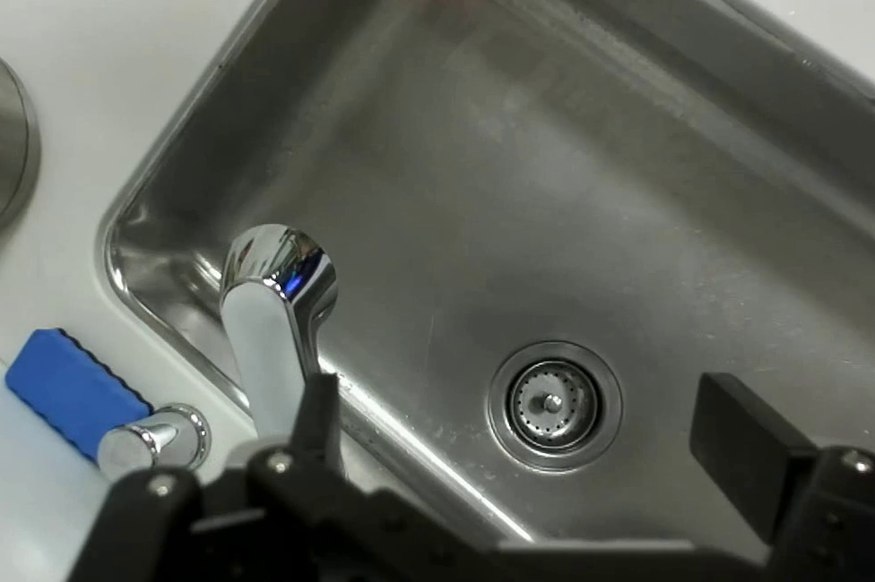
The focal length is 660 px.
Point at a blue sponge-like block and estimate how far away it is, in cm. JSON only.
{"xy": [64, 383], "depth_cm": 49.2}
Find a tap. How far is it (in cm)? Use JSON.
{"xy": [280, 278], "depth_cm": 29.8}
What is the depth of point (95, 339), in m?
0.51
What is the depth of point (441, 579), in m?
0.08
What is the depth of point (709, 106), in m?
0.52
